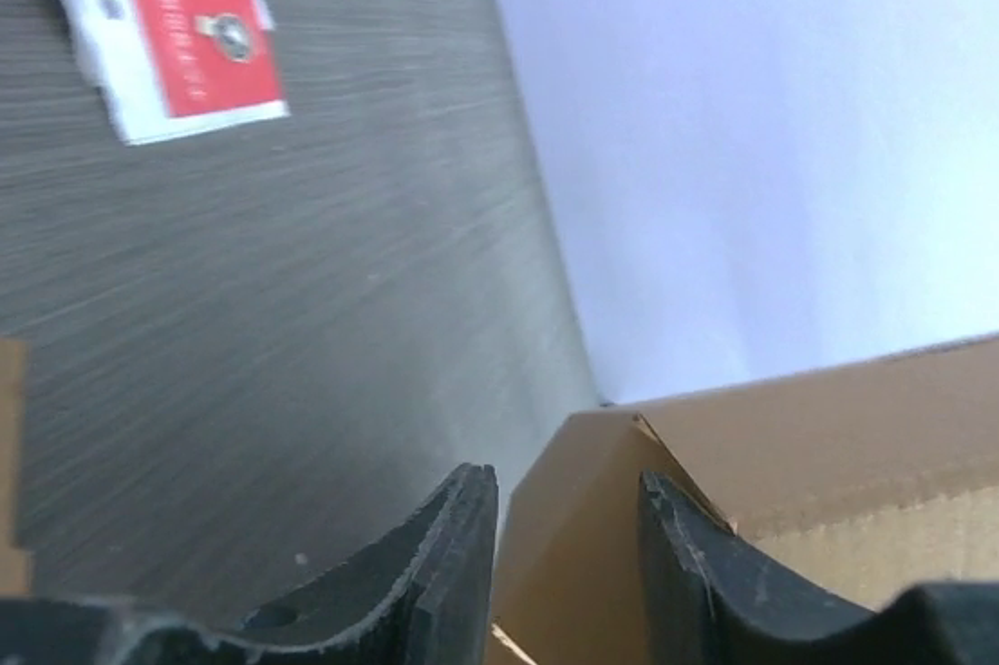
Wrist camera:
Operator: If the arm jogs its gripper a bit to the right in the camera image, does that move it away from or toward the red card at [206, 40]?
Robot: away from
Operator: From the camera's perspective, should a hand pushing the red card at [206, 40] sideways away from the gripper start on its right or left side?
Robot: right
